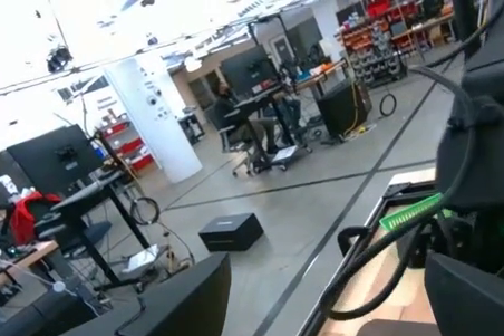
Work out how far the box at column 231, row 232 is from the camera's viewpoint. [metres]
2.996
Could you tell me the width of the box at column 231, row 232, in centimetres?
32.2
